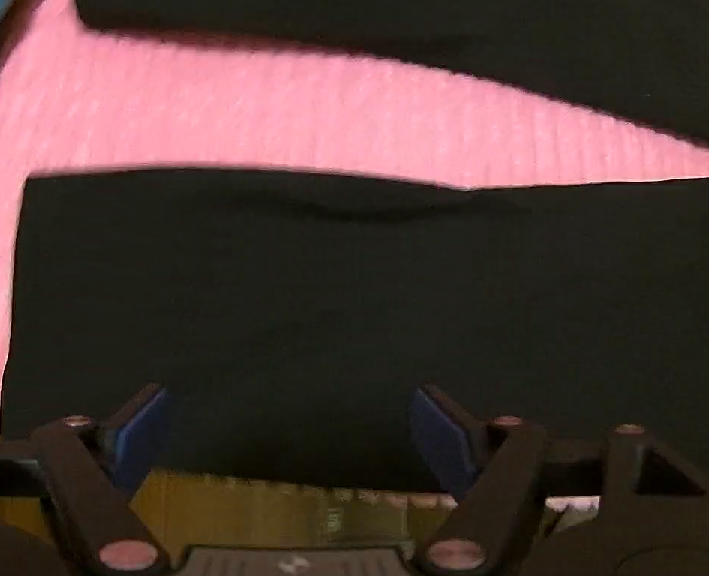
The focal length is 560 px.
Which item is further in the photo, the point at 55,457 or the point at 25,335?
the point at 25,335

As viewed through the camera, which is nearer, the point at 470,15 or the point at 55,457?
the point at 55,457

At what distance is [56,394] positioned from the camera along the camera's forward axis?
0.316 meters

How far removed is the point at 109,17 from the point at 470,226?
29.6cm

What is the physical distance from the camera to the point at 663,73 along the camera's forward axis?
1.159 ft

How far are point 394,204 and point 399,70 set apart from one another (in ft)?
0.320

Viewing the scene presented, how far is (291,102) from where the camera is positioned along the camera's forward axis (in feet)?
1.151

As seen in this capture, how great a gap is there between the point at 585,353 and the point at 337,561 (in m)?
0.299

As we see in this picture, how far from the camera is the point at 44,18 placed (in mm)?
355

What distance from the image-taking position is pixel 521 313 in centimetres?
32.9

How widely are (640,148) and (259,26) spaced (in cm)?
28.0

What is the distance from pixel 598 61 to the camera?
0.355 m

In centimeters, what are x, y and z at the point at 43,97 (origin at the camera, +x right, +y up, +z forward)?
(-22.3, 13.9, 34.6)

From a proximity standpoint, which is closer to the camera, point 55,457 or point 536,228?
point 55,457

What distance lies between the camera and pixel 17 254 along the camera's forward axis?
1.076 feet

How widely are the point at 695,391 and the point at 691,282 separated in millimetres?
73

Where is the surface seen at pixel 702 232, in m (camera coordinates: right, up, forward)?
(0.245, 0.037, 0.337)

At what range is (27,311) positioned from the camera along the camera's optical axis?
323mm

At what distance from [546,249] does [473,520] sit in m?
0.287

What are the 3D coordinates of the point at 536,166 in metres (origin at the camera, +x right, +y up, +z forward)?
(0.120, 0.078, 0.348)

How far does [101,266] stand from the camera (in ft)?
1.077
